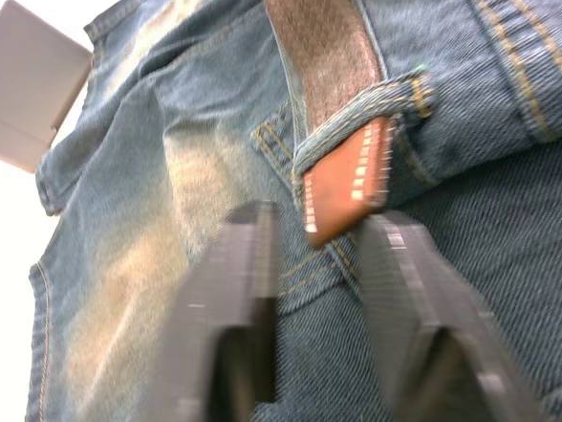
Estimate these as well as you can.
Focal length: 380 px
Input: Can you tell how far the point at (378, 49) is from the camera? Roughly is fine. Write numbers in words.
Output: Ten centimetres
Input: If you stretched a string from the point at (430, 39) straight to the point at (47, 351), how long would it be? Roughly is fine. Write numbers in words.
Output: Twenty-one centimetres
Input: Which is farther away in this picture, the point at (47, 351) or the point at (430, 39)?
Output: The point at (47, 351)
